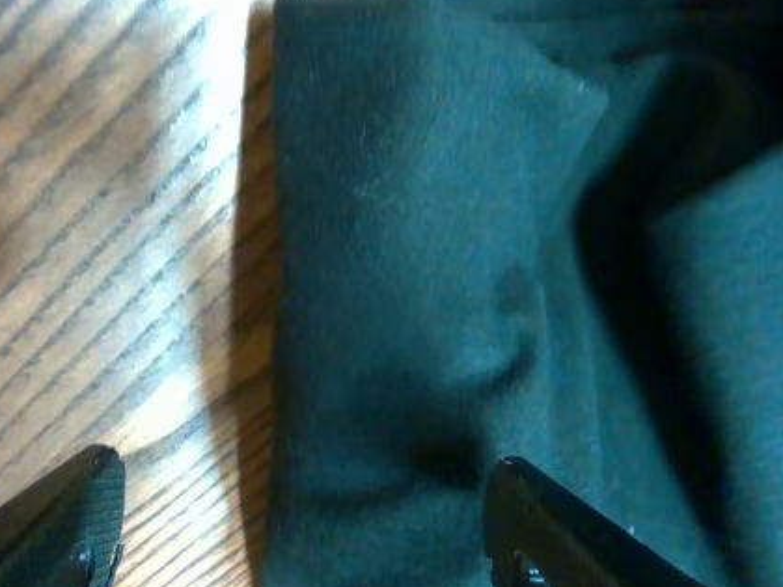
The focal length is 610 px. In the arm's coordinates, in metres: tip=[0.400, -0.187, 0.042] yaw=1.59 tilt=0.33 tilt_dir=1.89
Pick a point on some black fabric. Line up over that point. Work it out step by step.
Black fabric: at (591, 159)
Going straight down, the gripper lands at: (268, 404)
Gap right in the image: about 0.077 m
Gap up in the image: about 0.041 m
Image right, in the arm's axes = (cos(yaw), sin(yaw)) = (cos(1.59), sin(1.59)) = (-0.019, 1.000)
Image up, in the arm's axes = (-sin(yaw), cos(yaw)) = (-1.000, -0.019)
Move = gap right * image right + gap up * image up = 0.077 * (-0.019, 1.000) + 0.041 * (-1.000, -0.019) = (-0.042, 0.076) m
Goal = tip + move = (0.400, -0.187) + (-0.042, 0.076) = (0.358, -0.111) m
Length of the move = sqrt((-0.042)^2 + 0.076^2) = 0.087 m
Lined up to begin with (within 0.02 m)? 0.087 >= 0.02, so no
